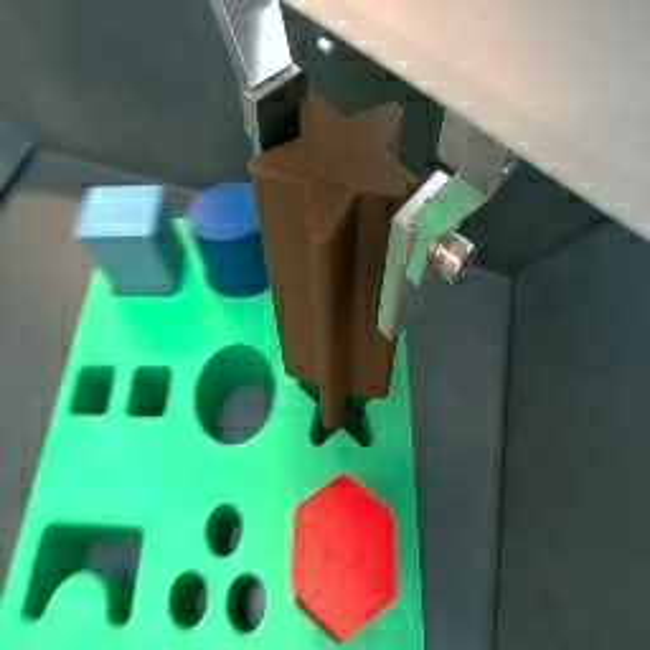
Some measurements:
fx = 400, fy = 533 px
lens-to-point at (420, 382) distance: 31 cm.
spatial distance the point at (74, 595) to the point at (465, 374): 28 cm.
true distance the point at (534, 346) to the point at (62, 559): 34 cm.
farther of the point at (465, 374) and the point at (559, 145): The point at (465, 374).
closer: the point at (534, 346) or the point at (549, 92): The point at (549, 92).
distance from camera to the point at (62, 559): 24 cm.
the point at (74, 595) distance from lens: 22 cm.
